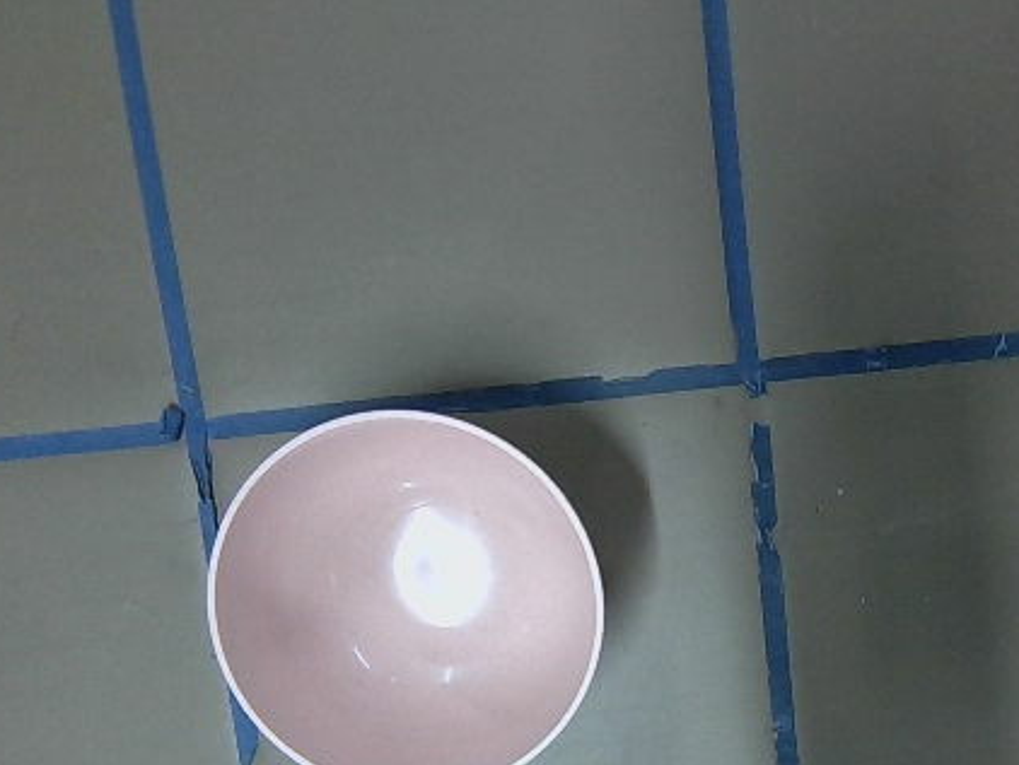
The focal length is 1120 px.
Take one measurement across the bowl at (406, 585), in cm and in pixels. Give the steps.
Actual size ≈ 14.8 cm
Edge pixels: (208, 604), (602, 604)
Apparent size = 602 - 208 = 394 px
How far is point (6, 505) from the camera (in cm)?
48.5
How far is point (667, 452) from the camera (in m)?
0.475
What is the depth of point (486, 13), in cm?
44.8
